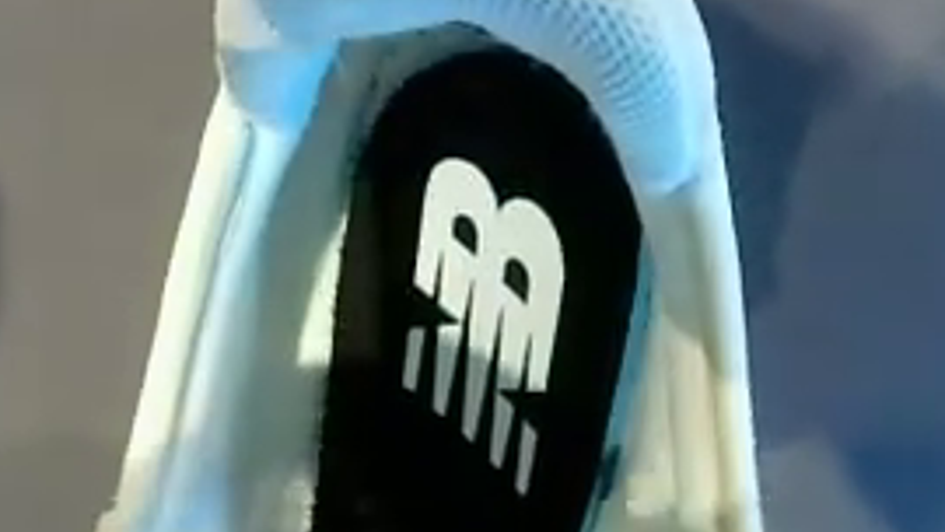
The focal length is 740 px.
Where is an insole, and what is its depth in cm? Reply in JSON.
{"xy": [488, 281], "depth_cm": 12.9}
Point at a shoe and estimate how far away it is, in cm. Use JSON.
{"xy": [439, 439], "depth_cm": 14.0}
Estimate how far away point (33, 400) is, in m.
0.187
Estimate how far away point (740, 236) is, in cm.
16.5
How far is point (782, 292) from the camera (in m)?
0.167
